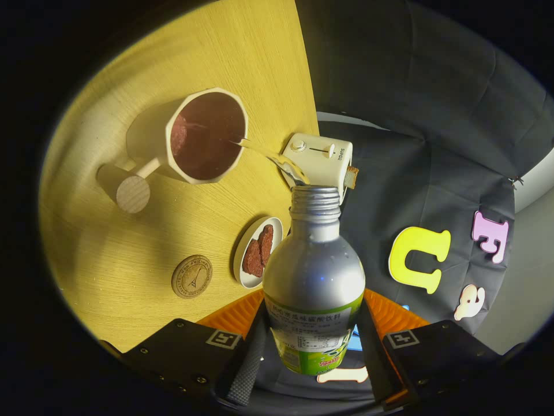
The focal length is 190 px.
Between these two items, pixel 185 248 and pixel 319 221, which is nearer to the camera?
pixel 319 221

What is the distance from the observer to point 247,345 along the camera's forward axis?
2.71 inches

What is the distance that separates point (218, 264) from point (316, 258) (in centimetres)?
27.1

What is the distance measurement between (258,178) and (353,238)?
516mm

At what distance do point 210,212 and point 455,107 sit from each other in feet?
2.93

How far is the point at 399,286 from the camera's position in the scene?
587mm

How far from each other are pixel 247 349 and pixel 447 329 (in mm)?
102

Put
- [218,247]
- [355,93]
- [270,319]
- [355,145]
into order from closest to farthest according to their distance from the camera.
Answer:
1. [270,319]
2. [218,247]
3. [355,93]
4. [355,145]

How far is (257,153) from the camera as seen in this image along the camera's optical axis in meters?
0.34

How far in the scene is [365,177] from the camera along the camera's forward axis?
754 mm

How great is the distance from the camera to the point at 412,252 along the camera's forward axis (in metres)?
0.62

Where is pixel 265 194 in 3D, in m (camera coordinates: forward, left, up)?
(0.412, 0.027, 0.034)

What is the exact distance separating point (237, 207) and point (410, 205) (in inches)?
28.44

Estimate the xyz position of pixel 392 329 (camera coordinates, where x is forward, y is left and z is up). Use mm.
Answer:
(65, -56, -74)

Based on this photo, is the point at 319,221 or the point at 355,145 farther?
the point at 355,145

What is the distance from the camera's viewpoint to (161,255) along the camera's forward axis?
19.8cm

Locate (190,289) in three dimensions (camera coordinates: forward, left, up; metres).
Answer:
(0.246, 0.142, -0.139)

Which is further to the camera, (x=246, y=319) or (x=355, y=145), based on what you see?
(x=355, y=145)

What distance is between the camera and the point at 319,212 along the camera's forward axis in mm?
91

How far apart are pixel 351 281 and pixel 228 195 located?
253 millimetres

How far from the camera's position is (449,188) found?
2.061 feet

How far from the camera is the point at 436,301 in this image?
0.51 m

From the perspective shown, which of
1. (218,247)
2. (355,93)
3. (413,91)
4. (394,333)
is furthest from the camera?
(355,93)
